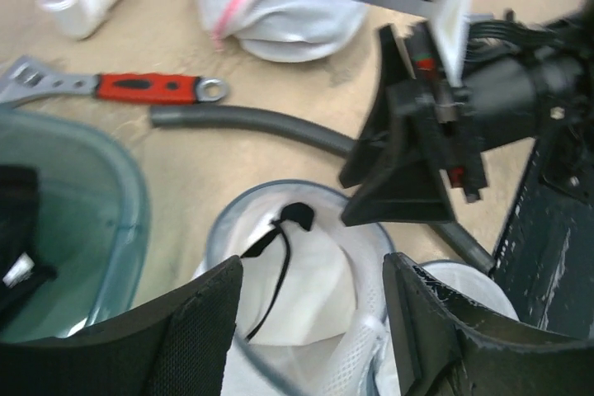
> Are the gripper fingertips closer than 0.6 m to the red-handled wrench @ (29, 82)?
Yes.
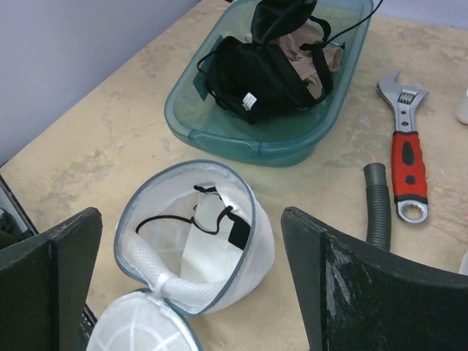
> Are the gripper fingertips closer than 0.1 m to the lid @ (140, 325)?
No.
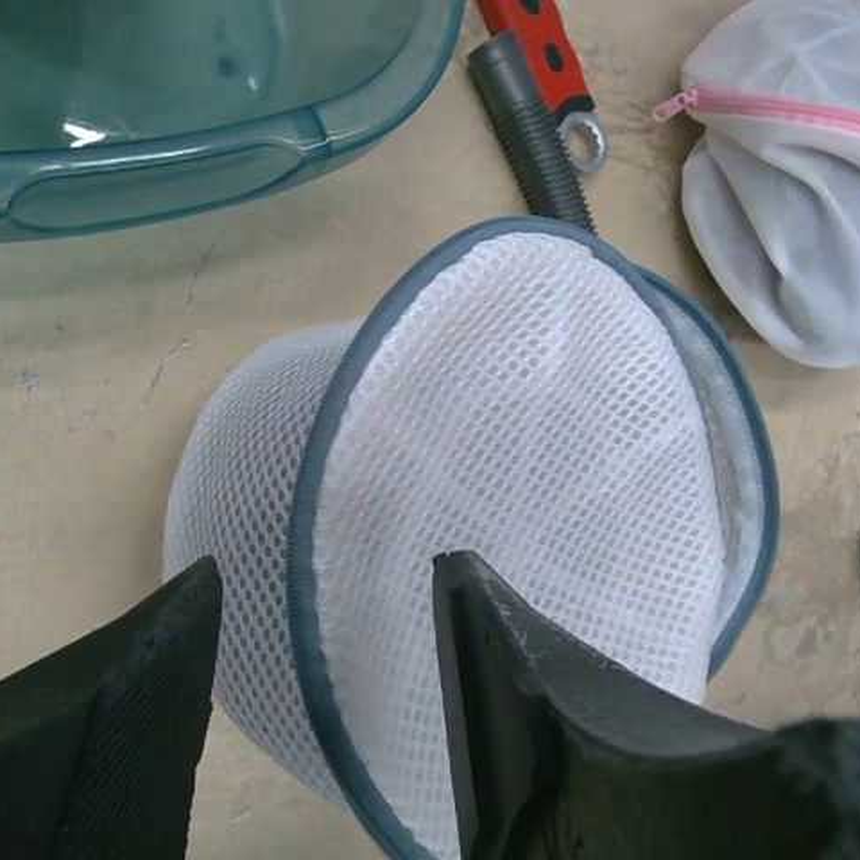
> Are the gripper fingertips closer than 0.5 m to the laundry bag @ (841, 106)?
Yes.
